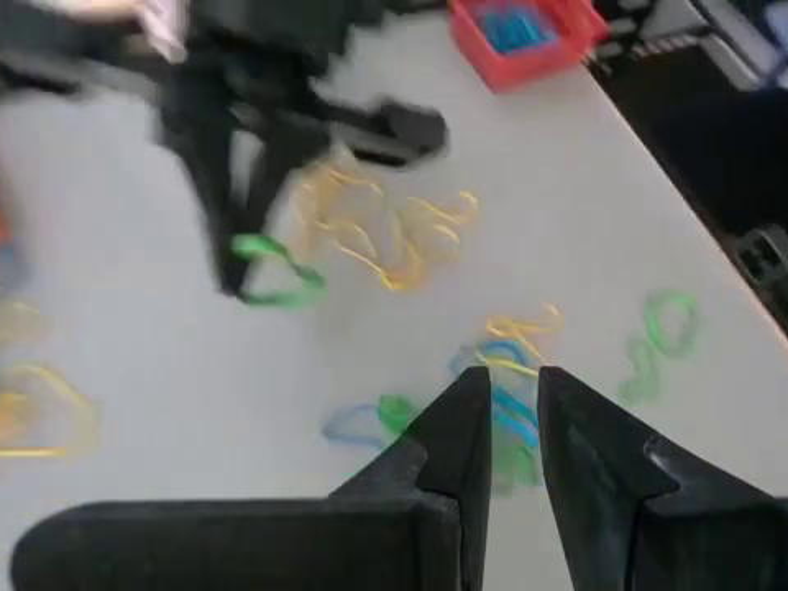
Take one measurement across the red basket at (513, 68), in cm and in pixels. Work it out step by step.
True span ≈ 15.5 cm
Opposite edges: (458, 45), (593, 45)
Span in pixels = 593 - 458 = 135 px
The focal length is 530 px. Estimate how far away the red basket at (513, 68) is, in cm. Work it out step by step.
Distance = focal length * true span / span in pixels = 530 * 15.5 / 135 = 60.9 cm
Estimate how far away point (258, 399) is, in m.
0.409
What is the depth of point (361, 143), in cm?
26.0
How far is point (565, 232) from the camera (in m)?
0.532
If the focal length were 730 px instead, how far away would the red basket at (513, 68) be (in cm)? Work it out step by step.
Distance = focal length * true span / span in pixels = 730 * 15.5 / 135 = 83.8 cm
